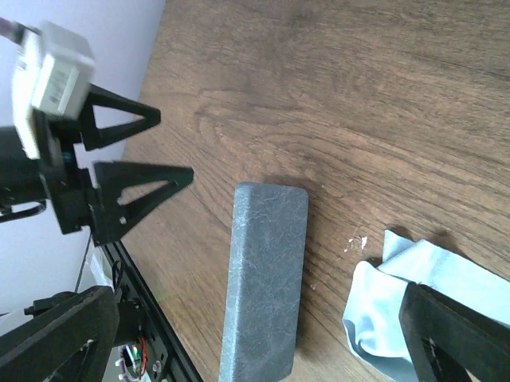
<question>Please estimate the fingertips' distance from the cloth at (422,263).</question>
<answer>6.1 inches</answer>
